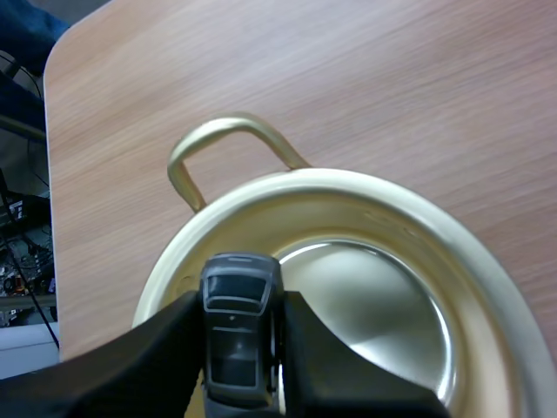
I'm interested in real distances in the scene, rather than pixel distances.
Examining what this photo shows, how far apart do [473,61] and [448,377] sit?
174mm

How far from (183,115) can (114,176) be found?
0.079 m

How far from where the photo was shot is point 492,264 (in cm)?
11.3

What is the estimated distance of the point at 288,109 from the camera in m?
0.233

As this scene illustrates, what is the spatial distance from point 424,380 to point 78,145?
0.323 metres

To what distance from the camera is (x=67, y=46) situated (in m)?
0.337

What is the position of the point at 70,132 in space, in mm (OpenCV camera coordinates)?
(-196, -74, 311)

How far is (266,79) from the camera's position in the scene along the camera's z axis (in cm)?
24.4

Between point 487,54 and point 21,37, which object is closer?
point 487,54

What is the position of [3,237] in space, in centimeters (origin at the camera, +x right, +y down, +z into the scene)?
(-89.3, 8.0, 107.5)

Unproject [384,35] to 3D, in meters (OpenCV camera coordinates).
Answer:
(0.067, -0.115, 0.217)

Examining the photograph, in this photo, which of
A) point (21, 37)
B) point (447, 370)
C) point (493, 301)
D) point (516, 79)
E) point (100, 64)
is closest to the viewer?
point (493, 301)

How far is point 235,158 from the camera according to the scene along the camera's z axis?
24.0 cm

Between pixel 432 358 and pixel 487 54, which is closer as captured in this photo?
pixel 432 358

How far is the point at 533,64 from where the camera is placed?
0.182 m

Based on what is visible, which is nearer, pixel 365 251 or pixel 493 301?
pixel 493 301

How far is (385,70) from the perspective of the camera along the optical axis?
0.696 feet

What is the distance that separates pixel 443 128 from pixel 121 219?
0.786 ft

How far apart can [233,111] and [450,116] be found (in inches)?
5.70

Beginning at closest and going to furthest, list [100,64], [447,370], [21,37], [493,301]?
[493,301] < [447,370] < [100,64] < [21,37]

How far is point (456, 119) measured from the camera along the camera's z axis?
0.628 ft

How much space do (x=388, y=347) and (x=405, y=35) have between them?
0.188 m

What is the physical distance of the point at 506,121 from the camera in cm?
18.2
